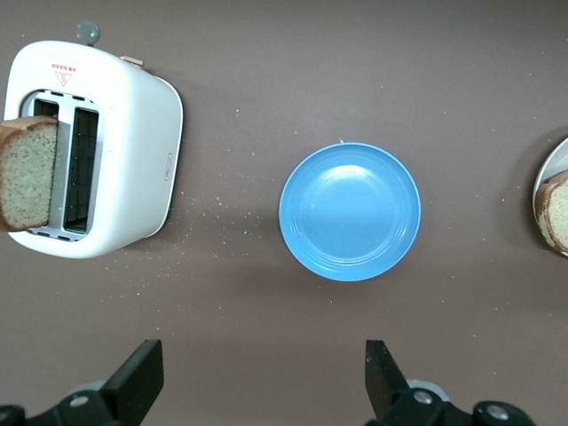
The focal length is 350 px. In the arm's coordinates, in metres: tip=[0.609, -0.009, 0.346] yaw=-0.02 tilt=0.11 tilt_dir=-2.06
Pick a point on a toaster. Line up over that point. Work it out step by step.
Toaster: pixel (125, 151)
Spot straight below the gripper: (291, 216)
Offset right in the picture ≈ -0.164 m
Offset up in the picture ≈ 0.096 m
Picture right, in the arm's axes = (cos(yaw), sin(yaw)) = (cos(-0.02), sin(-0.02)) = (1.000, -0.020)
Picture up, in the arm's axes = (-sin(yaw), cos(yaw)) = (0.020, 1.000)
Move = offset right × picture right + offset up × picture up = -0.164 × (1.000, -0.020) + 0.096 × (0.020, 1.000) = (-0.162, 0.099) m
New position = tip + move = (0.609, -0.009) + (-0.162, 0.099) = (0.447, 0.090) m
Distance to move = √((-0.162)² + 0.099²) = 0.190 m
Lined up before moving (within 0.02 m)? 0.190 ≥ 0.02, so no
